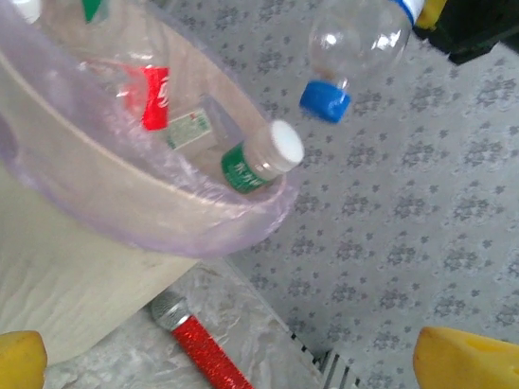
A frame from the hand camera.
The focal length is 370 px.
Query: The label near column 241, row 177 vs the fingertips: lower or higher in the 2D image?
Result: higher
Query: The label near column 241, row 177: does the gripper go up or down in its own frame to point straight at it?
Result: down
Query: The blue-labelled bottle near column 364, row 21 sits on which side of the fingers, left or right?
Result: right
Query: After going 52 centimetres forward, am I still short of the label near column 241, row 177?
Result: no
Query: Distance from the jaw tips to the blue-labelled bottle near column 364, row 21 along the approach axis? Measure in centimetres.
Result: 18.6 centimetres
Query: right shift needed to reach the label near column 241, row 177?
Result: yes
